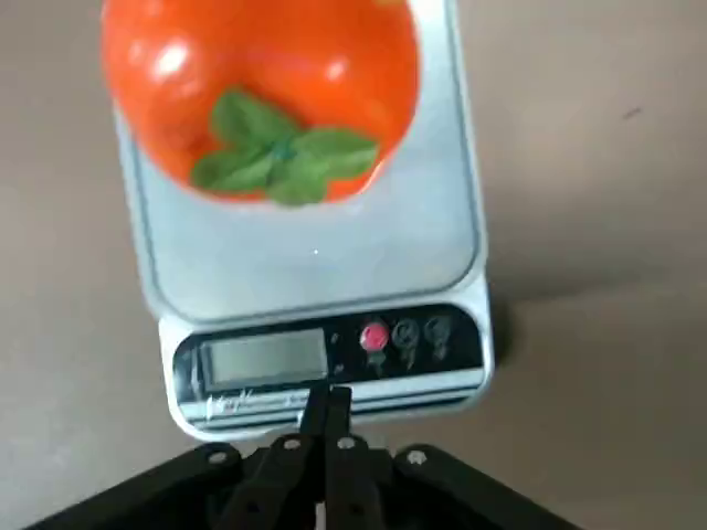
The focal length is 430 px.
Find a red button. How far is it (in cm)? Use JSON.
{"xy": [376, 337], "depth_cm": 19.7}
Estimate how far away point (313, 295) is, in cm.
18.2
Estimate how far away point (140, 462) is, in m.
0.21
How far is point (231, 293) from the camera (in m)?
0.18
